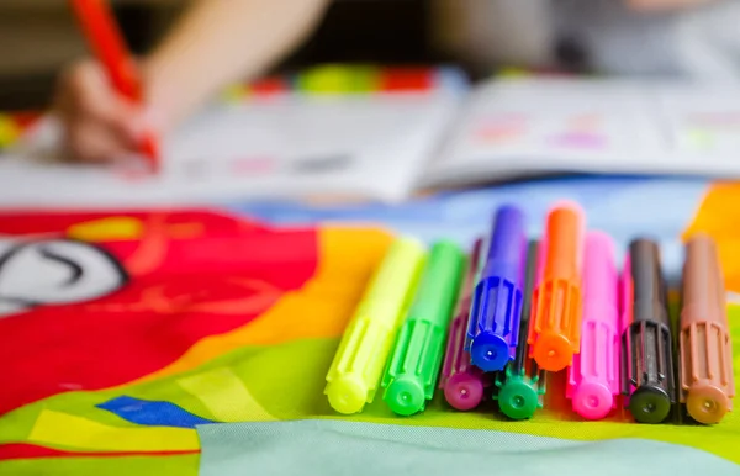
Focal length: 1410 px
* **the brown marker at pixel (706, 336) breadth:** 1.3 cm
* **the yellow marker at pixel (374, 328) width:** 1.3 cm
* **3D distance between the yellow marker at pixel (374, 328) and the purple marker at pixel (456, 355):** 2.8 cm
